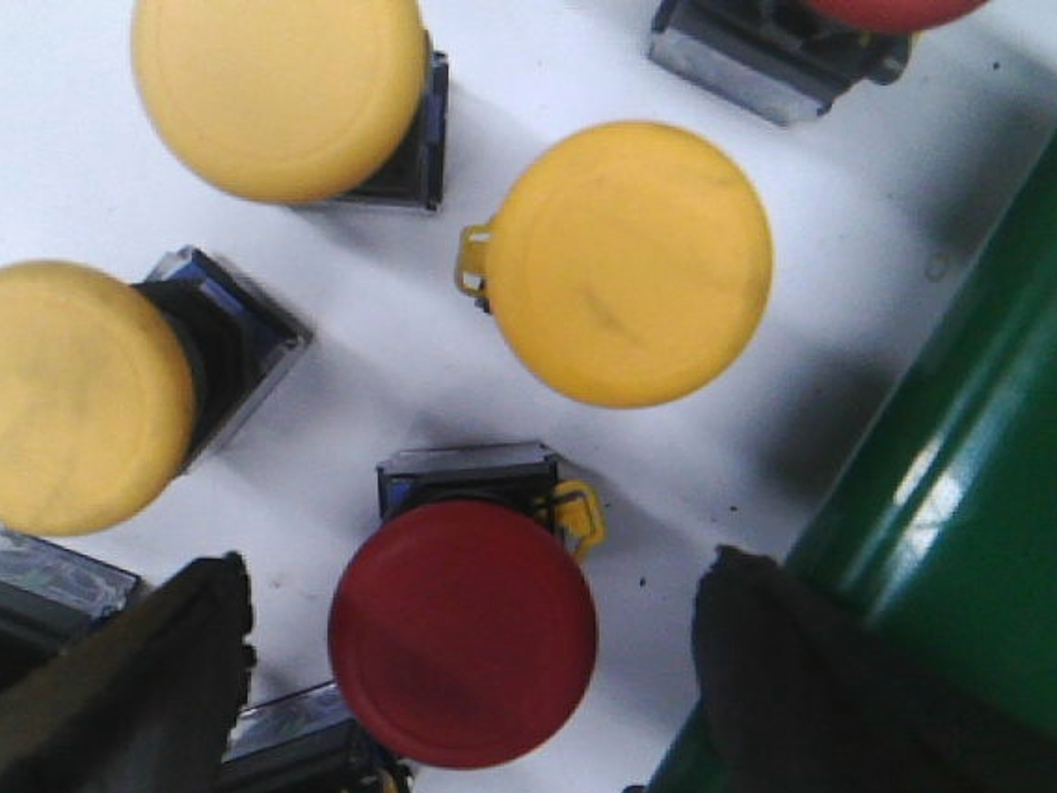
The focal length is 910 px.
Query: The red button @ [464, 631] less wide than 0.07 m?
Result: Yep.
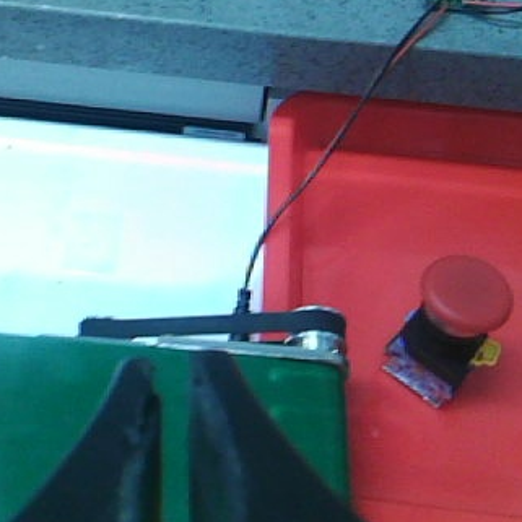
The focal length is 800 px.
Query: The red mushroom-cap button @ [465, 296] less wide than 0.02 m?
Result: Nope.
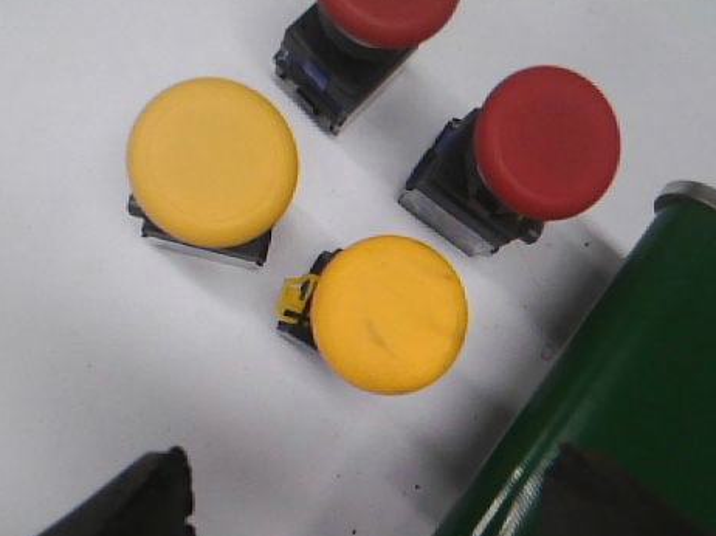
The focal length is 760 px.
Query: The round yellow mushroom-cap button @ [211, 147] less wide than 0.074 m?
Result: Yep.
